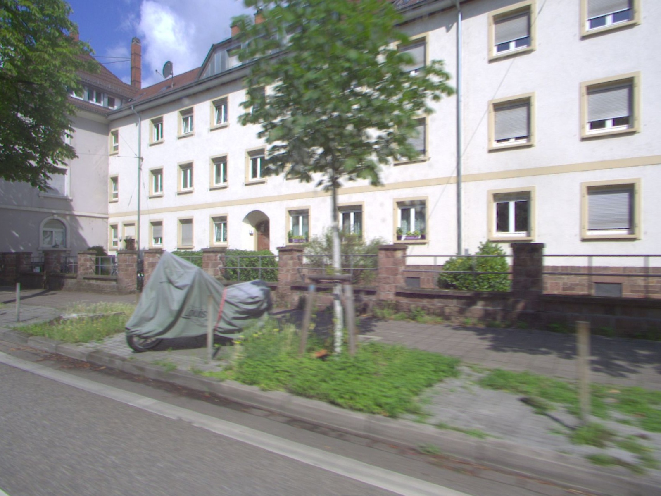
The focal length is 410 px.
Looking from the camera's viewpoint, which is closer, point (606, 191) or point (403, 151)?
point (403, 151)

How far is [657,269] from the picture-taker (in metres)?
11.0

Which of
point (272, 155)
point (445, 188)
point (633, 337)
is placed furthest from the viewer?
point (445, 188)

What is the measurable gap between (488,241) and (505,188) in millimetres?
1867

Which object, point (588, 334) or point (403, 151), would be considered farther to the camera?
point (588, 334)

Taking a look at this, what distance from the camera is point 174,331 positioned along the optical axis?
21.0 feet

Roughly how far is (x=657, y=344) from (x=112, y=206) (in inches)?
1146

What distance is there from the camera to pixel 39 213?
79.8 feet

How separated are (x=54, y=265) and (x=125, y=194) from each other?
8.73 metres

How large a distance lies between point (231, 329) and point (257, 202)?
13845mm

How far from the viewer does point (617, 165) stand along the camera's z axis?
1161 centimetres

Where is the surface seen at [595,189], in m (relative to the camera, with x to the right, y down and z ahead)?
(8.10, -1.72, 12.05)

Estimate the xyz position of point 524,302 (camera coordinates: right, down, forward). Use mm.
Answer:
(3694, 992, 7513)

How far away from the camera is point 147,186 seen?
25.2 meters

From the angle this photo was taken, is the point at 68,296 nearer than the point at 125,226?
Yes

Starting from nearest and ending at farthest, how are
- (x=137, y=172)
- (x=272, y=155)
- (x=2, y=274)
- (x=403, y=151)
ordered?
(x=403, y=151) → (x=272, y=155) → (x=2, y=274) → (x=137, y=172)

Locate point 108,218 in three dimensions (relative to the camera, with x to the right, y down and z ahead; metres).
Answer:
(-14.55, -1.85, 27.48)

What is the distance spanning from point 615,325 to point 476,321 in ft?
7.57

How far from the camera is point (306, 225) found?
18784 millimetres

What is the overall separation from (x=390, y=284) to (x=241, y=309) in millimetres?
3822

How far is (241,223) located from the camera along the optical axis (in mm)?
20506

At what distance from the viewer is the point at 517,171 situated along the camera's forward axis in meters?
13.2

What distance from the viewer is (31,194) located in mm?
24005
